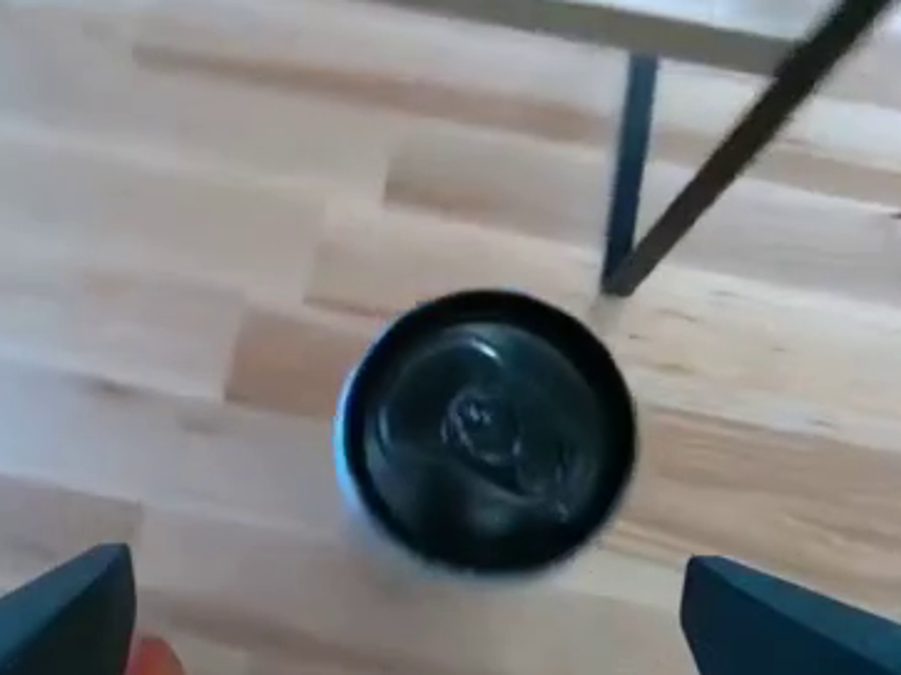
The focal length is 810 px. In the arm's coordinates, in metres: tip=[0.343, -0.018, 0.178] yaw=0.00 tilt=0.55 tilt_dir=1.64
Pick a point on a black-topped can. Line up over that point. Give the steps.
Black-topped can: at (454, 454)
Where the gripper would land: (401, 593)
Offset right in the picture ≈ 0.007 m
Offset up in the picture ≈ 0.024 m
Picture right, in the arm's axes = (cos(yaw), sin(yaw)) = (cos(0.00), sin(0.00)) = (1.000, 0.000)
Picture up, in the arm's axes = (-sin(yaw), cos(yaw)) = (0.000, 1.000)
Move = offset right * picture right + offset up * picture up = 0.007 * (1.000, 0.000) + 0.024 * (0.000, 1.000) = (0.007, 0.024) m
Target = tip + move = (0.343, -0.018) + (0.007, 0.024) = (0.350, 0.006) m
Length of the move = sqrt(0.007^2 + 0.024^2) = 0.025 m
Lined up already (within 0.02 m)? 0.025 >= 0.02, so no
